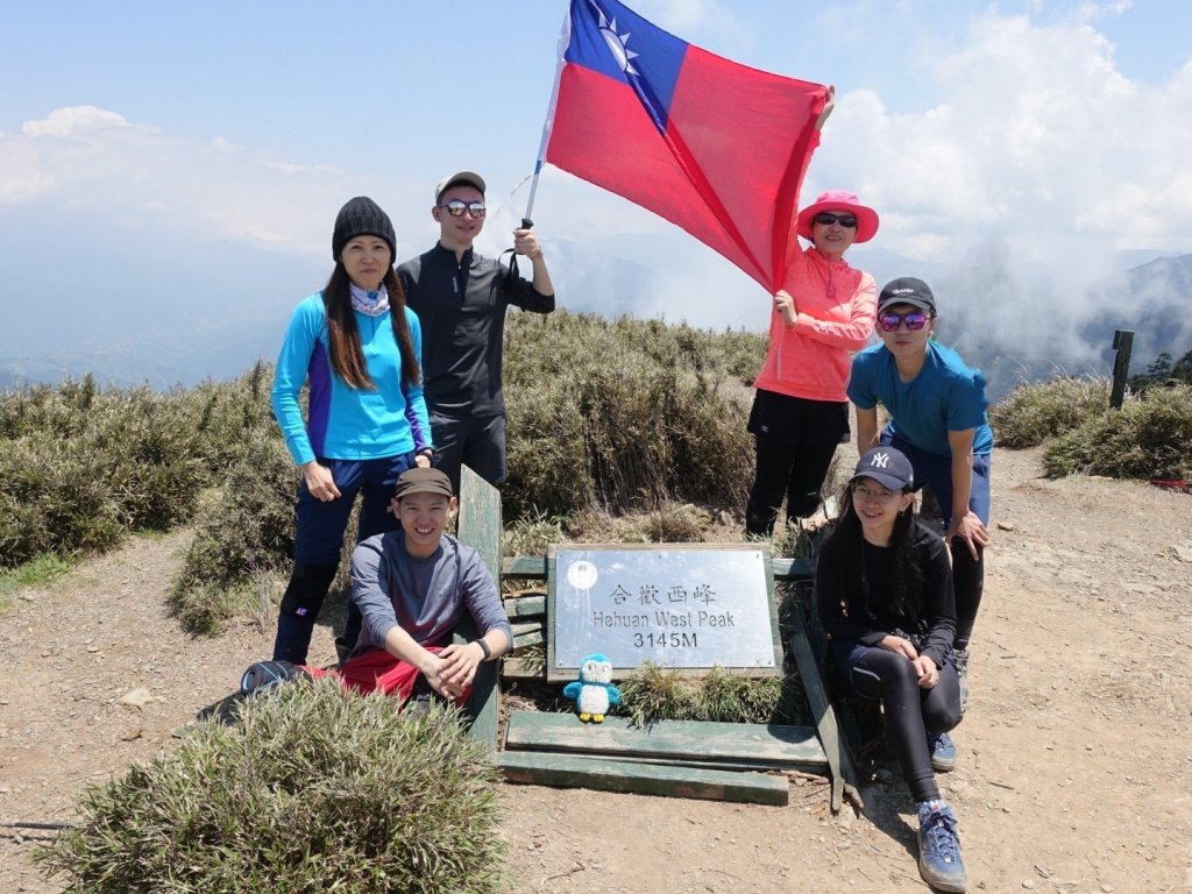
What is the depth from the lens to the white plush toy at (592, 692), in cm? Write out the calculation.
Edges: (584, 660), (617, 708)
Physical size across the view ≈ 27.4 cm
Size in the image = √((617 - 584)² + (708 - 660)²) = 58 px
Focal length ≈ 780 px
Depth = focal length × physical size / size in the image = 780 × 27.4 / 58 = 368.5 cm
